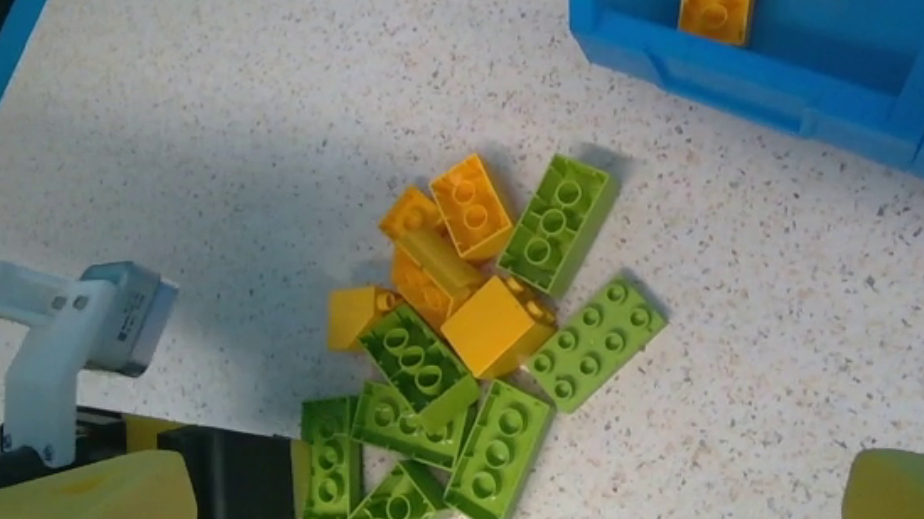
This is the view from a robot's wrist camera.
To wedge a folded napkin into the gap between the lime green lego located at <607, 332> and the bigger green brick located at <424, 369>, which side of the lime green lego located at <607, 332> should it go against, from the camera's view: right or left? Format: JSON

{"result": "left"}

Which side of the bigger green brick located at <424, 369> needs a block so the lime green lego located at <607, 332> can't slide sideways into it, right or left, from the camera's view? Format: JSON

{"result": "right"}

